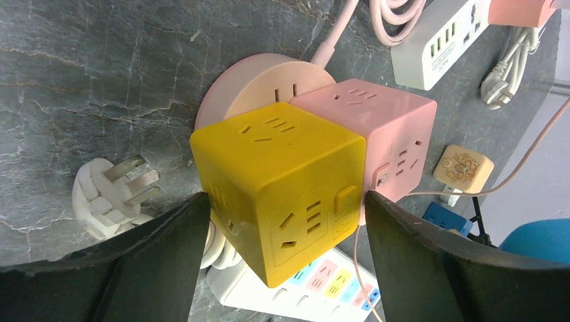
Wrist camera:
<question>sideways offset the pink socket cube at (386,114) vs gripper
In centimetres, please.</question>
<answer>About 5 cm right.</answer>
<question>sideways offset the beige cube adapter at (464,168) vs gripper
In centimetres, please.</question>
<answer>About 25 cm right.</answer>
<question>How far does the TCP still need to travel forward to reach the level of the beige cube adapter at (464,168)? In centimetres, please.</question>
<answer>Looks like 17 cm.</answer>
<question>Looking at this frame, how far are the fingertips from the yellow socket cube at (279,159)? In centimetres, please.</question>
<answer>Looks like 4 cm.</answer>
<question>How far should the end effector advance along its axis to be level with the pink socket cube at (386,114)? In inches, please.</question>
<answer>Around 1 in forward.</answer>
